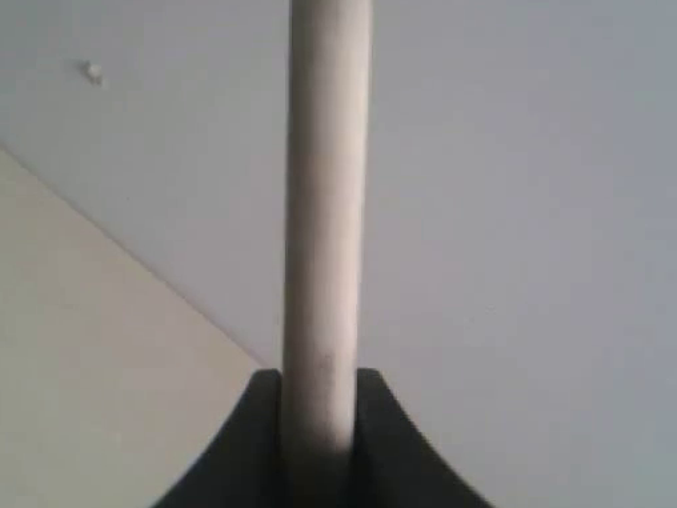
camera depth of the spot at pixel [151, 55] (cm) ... 51
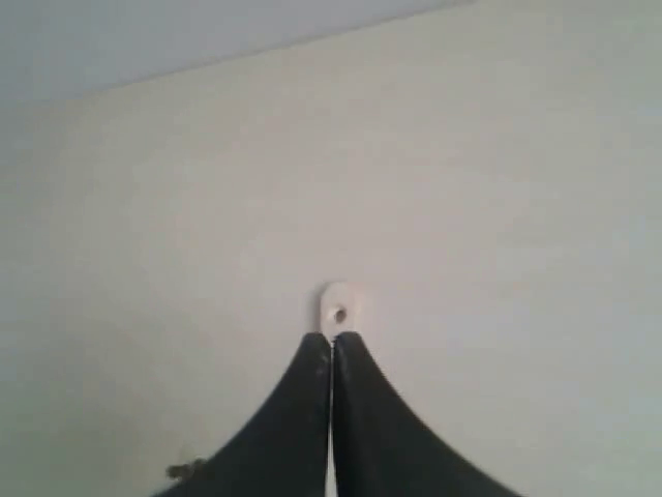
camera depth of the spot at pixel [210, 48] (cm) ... 51
